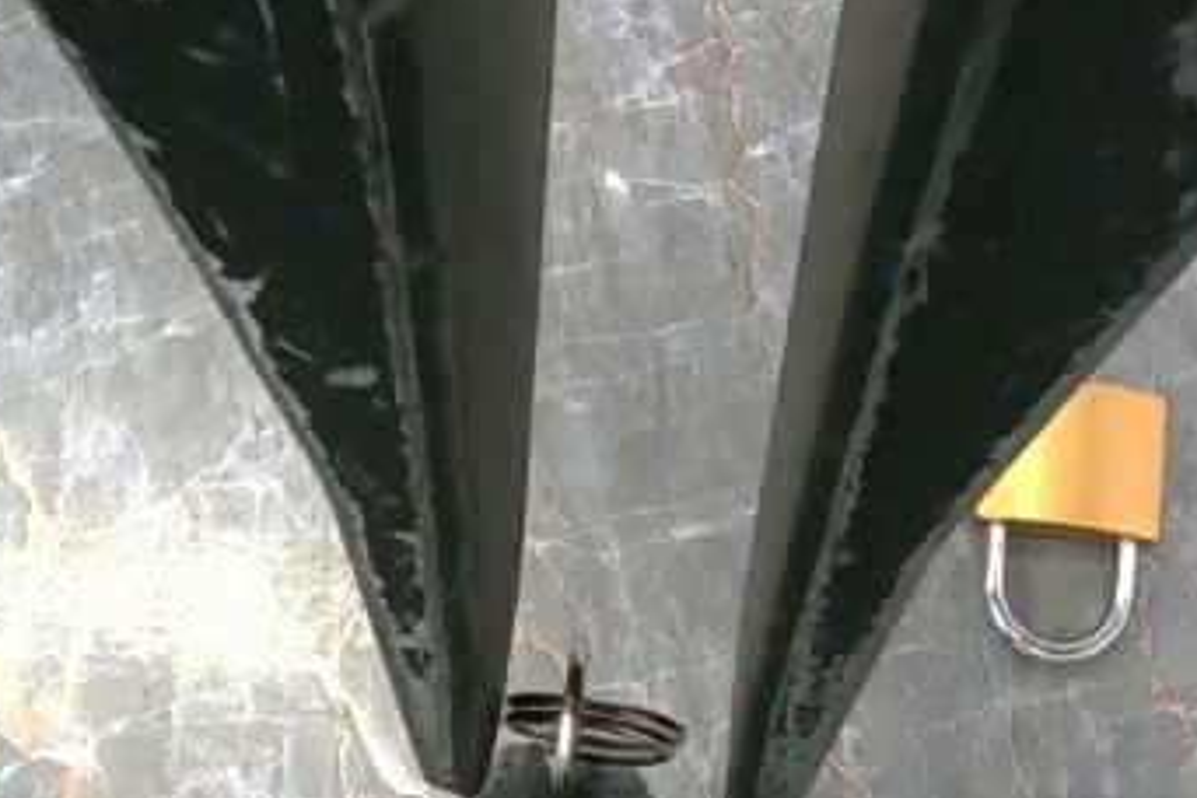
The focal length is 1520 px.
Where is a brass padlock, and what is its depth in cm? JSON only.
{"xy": [1079, 491], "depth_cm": 29.8}
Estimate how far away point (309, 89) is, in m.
0.066
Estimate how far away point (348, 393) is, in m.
0.084
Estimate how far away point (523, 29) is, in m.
0.093
